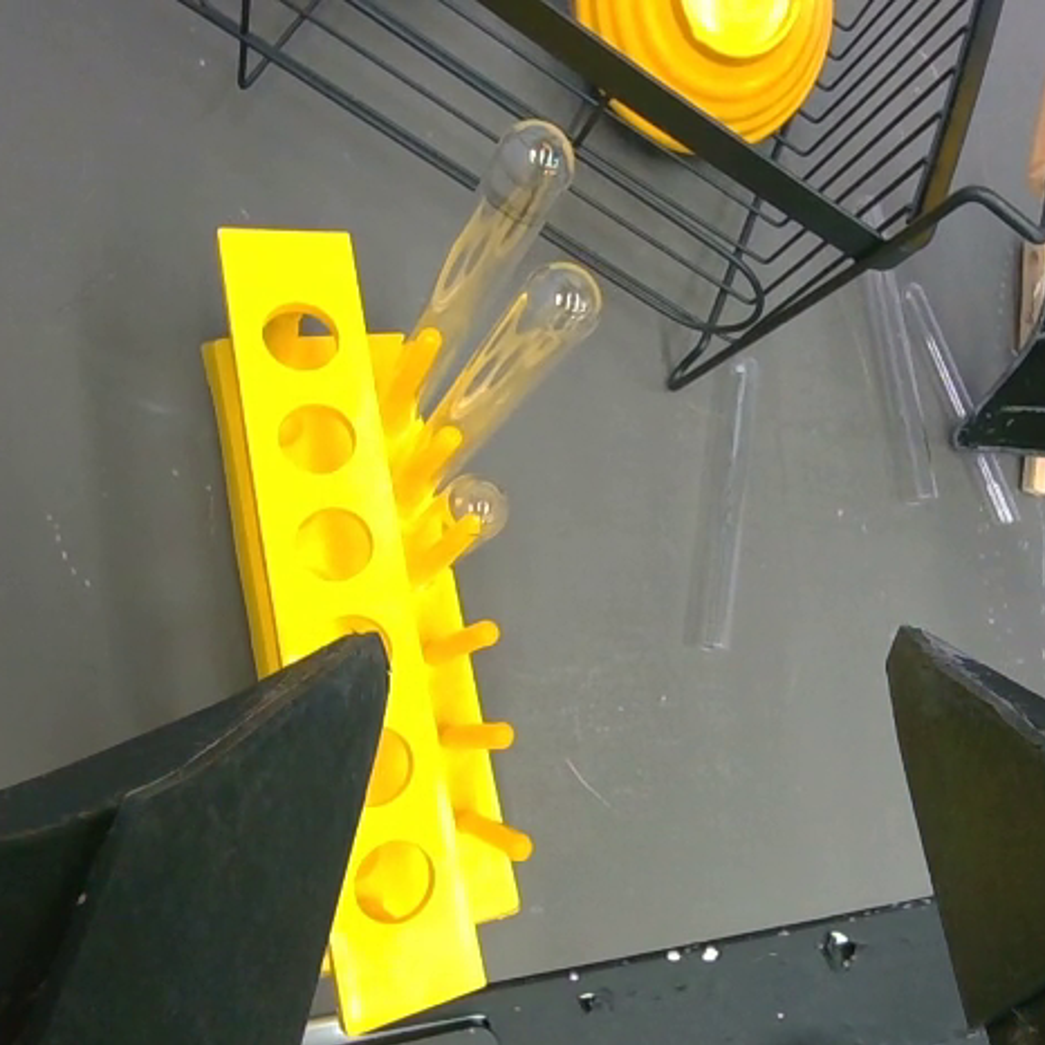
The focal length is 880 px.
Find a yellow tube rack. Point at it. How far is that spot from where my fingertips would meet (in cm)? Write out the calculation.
Where the fingertips would meet: pixel (633, 652), depth ≈ 14.9 cm
Yellow tube rack: pixel (330, 454), depth ≈ 26.1 cm
Forward = object depth − fingertip depth = 26.1 − 14.9 = 11.2 cm
Right of the fingertips ≈ -8.9 cm
Down from the fingertips ≈ -4.5 cm
Total distance = √(forward² + right² + down²) = √(11.2² + (-8.9)² + (-4.5)²) = 15.0 cm
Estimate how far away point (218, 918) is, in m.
0.092
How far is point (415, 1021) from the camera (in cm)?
31.2
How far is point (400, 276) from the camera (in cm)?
37.3
